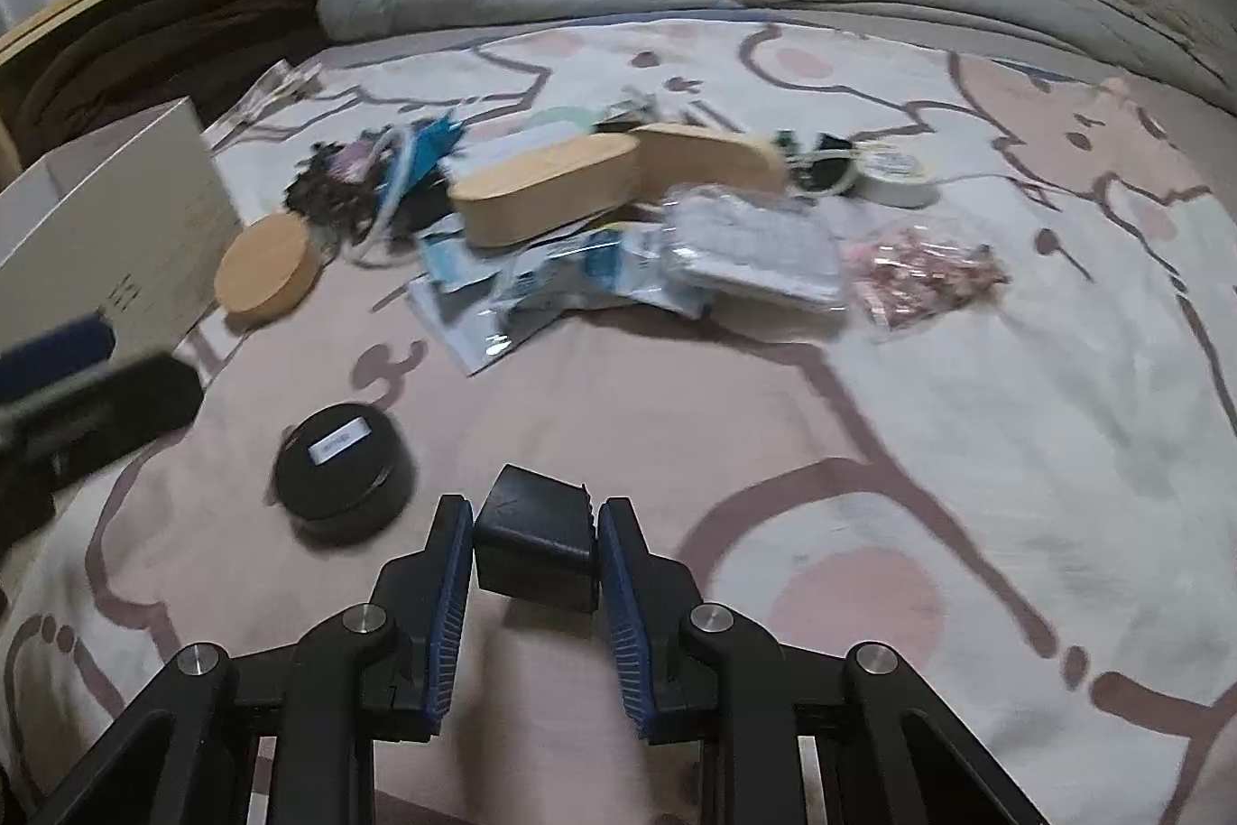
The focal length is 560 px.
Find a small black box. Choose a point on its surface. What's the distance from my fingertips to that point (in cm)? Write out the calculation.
Where the fingertips would meet: at (540, 526), depth ≈ 12.9 cm
Small black box: at (532, 551), depth ≈ 11.1 cm
Ahead = object depth − fingertip depth = 11.1 − 12.9 = -1.8 cm
Right of the fingertips ≈ -0.2 cm
Down from the fingertips ≈ 0.0 cm
Total distance = √(ahead² + right² + down²) = √((-1.8)² + (-0.2)² + 0.0²) = 1.8 cm
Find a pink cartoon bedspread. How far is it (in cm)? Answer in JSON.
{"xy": [848, 474], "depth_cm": 14.3}
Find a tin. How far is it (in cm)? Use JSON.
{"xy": [343, 474], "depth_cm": 17.0}
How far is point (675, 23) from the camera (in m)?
0.399
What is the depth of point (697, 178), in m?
0.243
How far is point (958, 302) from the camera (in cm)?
17.3
